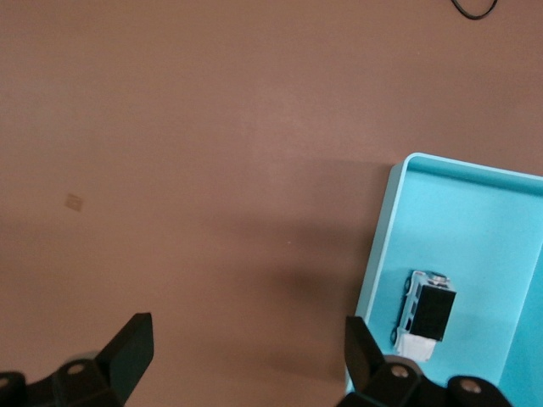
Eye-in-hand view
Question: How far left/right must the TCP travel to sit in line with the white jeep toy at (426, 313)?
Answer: 0.213 meters right

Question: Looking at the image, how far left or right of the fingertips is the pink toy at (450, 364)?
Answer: Not in this picture

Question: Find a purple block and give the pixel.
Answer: Not in this picture

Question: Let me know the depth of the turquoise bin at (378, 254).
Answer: 0.397 meters

